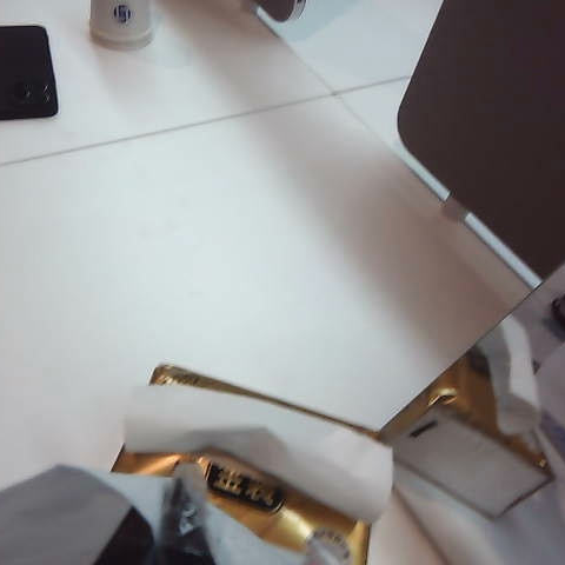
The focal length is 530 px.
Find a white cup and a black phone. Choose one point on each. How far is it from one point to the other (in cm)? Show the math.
White cup: at (119, 22), depth: about 58.4 cm
Black phone: at (12, 77), depth: about 53.6 cm
Gap across the image: about 12.4 cm
Depth gap = 58.4 - 53.6 = 4.8 cm
Straight-line distance = sqrt(gap across the image^2 + depth gap^2) = sqrt(12.4^2 + 4.8^2) = 13.3 cm
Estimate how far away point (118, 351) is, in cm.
37.5
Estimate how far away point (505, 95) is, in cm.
39.7
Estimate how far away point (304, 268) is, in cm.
43.8
